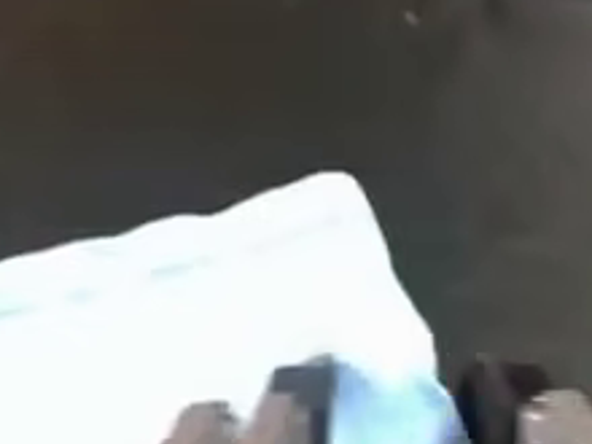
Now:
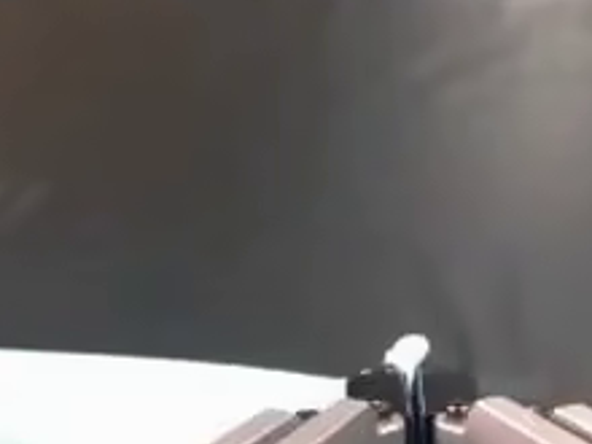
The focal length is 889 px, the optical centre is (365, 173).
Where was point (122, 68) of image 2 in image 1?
[128, 149]
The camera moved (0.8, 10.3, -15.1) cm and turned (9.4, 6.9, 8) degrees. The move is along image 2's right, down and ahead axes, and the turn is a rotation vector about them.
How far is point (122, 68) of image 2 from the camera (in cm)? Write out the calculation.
Same point in image 1: (128, 149)
Lens distortion: small
With the camera's turn undone = (128, 149) rotated by (-9.4, -6.9, -8) degrees = (15, 340)
Parallax in y = 340 - 68 = 272 px
Pixels from centre = 340 - 173 = 167 px
Depth = (focal length * move down - pixels from centre * move ahead) / parallax = (889 * 10.3 - 167 * (-15.1)) / 272 = (9156.7 - (-2521.7)) / 272 = 11678.4 / 272 = 42.9 cm
